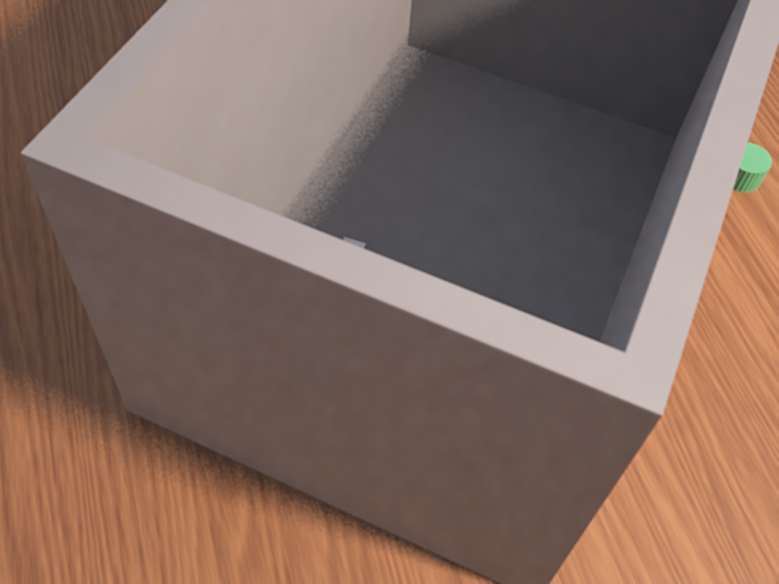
i need the depth for the surface at 174,453
Give it in cm. Just the number.
Answer:
40.0
Camera-to-surface at 543,383 range? Give it in cm. Just the number.
Answer:
24.4
What distance is there between the surface at 764,405 and the surface at 166,38? Give it in cm. Just the number.
Answer:
31.7
Compute the norm of the vector from the surface at 360,122 to the surface at 259,41. Give it in cm. Just the number.
Answer:
16.0
Checking: how far is the surface at 543,383 from the surface at 174,453? Give it in cm. Just the number.
Answer:
21.3
How far away from the viewer does the surface at 166,38 sit? Give it in cm. Just the number.
Answer:
30.3
